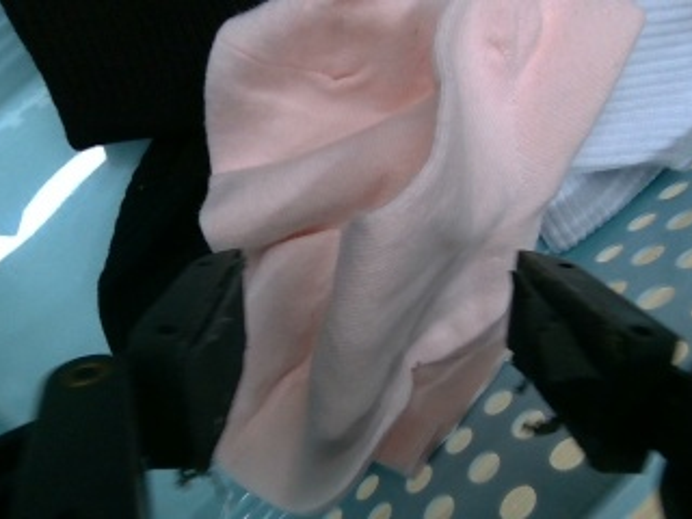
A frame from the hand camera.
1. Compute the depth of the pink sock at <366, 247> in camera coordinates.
It's roughly 94 millimeters from the lens.
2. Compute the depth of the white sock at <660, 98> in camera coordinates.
It's roughly 140 millimeters from the lens.
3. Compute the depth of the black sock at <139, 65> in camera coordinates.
It's roughly 129 millimeters from the lens.
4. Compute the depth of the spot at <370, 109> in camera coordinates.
It's roughly 133 millimeters from the lens.
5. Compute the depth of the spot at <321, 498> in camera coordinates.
It's roughly 125 millimeters from the lens.
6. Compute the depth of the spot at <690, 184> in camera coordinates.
It's roughly 147 millimeters from the lens.
